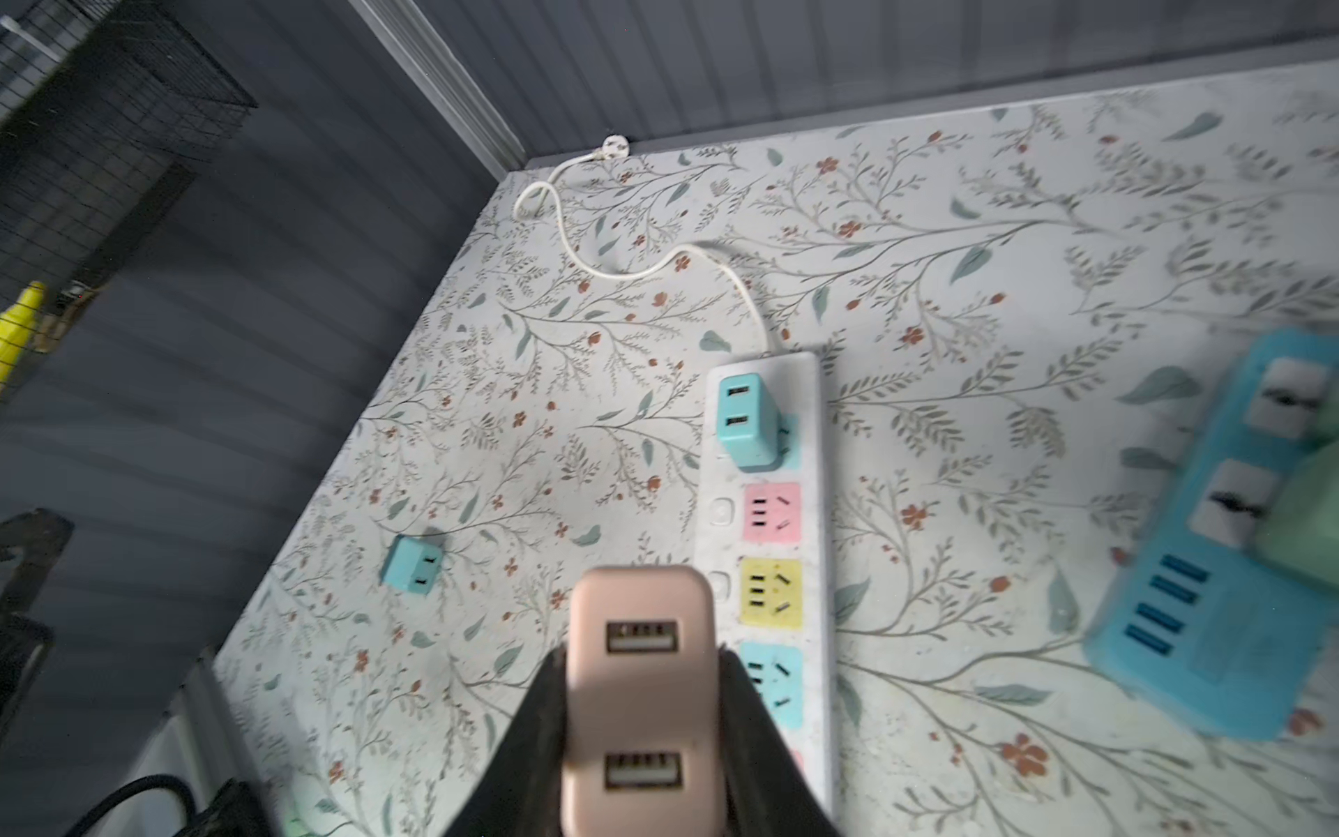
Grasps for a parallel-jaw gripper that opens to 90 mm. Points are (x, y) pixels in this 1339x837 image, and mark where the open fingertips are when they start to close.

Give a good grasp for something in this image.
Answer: [[406, 605], [432, 529]]

